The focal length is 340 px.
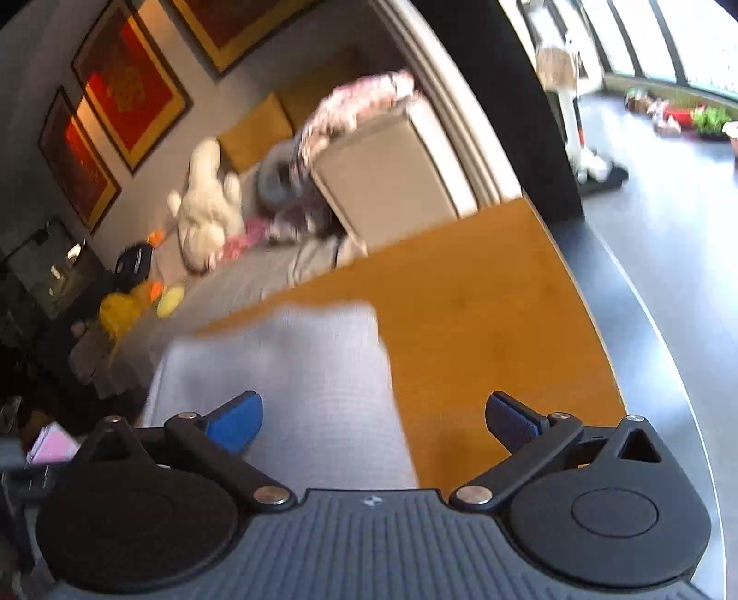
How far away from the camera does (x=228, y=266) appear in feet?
3.946

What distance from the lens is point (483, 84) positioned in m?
0.835

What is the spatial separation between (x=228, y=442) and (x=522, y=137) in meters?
1.155

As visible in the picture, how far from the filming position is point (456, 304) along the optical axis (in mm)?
258

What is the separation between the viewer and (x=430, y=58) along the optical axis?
73.6 centimetres

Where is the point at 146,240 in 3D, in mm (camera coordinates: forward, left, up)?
(1865, 1495, 472)

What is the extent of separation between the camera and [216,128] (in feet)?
4.589

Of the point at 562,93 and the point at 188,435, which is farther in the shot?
the point at 562,93

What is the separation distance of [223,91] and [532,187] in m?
1.433

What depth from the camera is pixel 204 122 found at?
138.3cm

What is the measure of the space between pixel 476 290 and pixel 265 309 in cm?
31.3

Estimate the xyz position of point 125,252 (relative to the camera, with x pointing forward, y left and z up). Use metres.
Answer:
(1.743, 1.578, 0.383)

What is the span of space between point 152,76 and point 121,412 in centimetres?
197.9

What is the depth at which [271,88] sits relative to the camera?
1.249 meters

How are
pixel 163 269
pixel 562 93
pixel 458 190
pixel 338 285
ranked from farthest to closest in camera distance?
pixel 163 269, pixel 562 93, pixel 458 190, pixel 338 285

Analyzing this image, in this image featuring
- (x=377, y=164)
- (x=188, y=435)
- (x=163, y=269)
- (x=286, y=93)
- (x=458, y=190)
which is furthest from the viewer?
(x=163, y=269)

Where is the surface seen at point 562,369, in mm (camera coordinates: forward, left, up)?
(166, -104, -31)

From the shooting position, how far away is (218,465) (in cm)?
6.5

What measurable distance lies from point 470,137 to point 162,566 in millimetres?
998

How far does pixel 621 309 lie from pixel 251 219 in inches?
53.75

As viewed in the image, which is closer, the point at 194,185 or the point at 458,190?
the point at 458,190

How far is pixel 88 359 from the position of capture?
5.366ft
